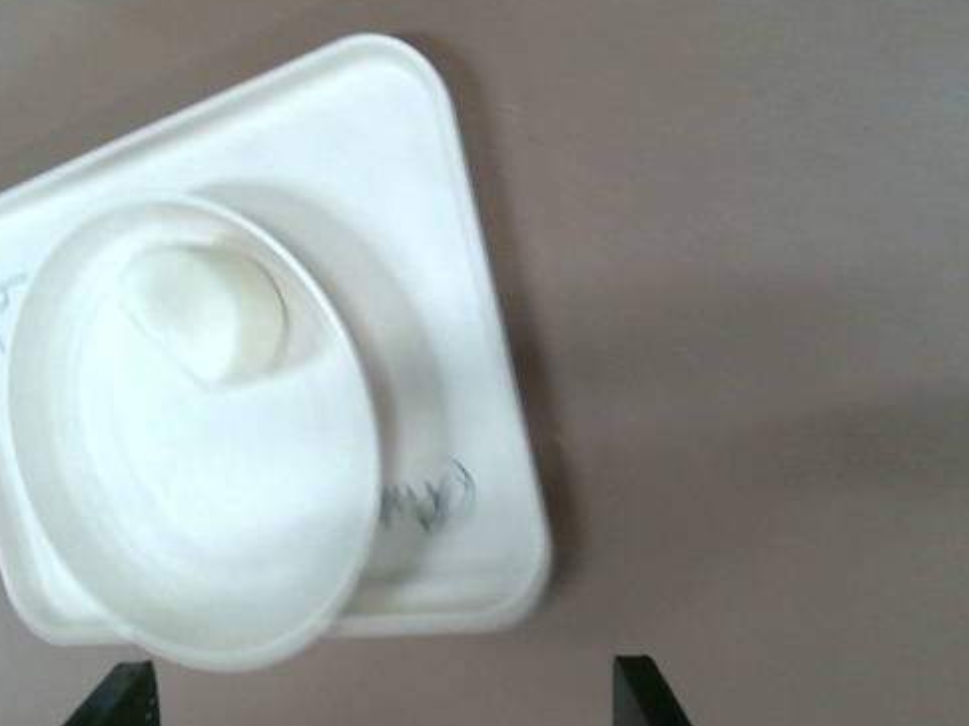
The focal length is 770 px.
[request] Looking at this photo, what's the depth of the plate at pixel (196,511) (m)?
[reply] Maybe 0.361 meters.
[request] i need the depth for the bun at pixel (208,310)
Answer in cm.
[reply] Maybe 30.5 centimeters.
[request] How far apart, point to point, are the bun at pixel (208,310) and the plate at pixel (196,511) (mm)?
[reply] 107 millimeters or so.
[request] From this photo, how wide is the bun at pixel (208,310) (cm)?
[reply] About 6.5 centimeters.
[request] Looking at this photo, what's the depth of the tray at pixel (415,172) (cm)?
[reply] The tray at pixel (415,172) sits about 28.7 centimeters away.
